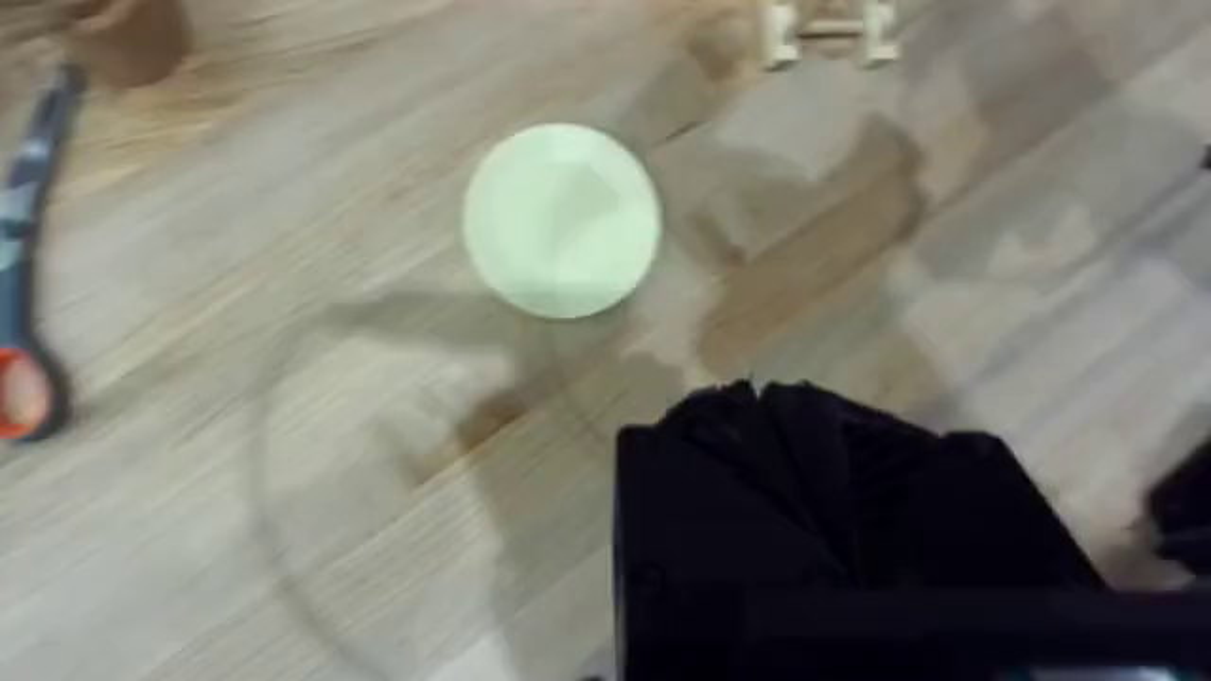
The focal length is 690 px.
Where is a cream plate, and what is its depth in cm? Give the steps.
Pixel: (562, 220)
Endpoints: (460, 221), (663, 221)
Apparent span = 663 - 460 = 203 px
Real span ≈ 11.9 cm
Distance = focal length × real span / apparent span = 690 × 11.9 / 203 = 40.4 cm
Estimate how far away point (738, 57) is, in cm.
43.7
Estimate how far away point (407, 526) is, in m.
0.39
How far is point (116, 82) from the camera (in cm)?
37.0
